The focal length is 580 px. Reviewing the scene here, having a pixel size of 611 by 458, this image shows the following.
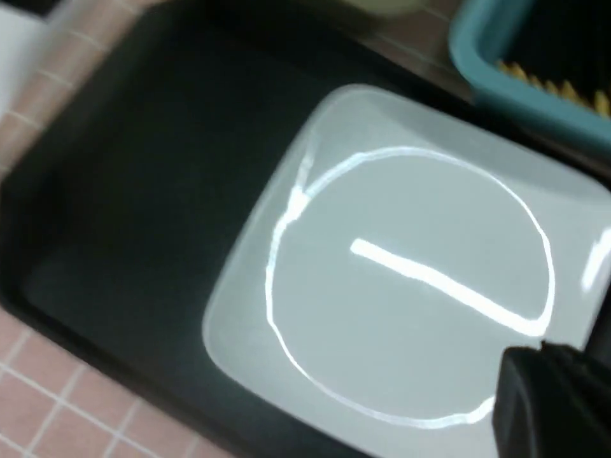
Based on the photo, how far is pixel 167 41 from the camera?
0.444 meters

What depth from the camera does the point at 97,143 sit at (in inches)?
17.03

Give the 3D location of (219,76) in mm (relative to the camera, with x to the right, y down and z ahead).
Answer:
(-66, -118, 450)

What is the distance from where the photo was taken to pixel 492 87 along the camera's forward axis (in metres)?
0.349

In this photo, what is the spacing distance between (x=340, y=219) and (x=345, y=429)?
14.5 cm

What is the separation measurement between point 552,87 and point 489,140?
0.067 metres

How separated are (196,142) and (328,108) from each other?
10.3 centimetres

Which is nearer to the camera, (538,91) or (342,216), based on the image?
(538,91)

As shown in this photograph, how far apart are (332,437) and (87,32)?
0.359 m

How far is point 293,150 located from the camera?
41.7 cm

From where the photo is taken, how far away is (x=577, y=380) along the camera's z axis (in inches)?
3.68

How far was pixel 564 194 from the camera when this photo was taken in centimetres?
40.7

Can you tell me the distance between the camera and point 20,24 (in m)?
0.411

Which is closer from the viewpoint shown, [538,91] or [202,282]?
[538,91]

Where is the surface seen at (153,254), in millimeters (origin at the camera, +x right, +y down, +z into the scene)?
(-109, 18, 421)

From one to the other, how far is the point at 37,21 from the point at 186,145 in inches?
5.25

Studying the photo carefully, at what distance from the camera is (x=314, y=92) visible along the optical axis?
44.3 cm

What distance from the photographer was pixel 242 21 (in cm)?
45.7

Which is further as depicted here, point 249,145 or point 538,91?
point 249,145

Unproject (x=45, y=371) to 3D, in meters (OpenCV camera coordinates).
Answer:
(-0.180, 0.099, 0.408)
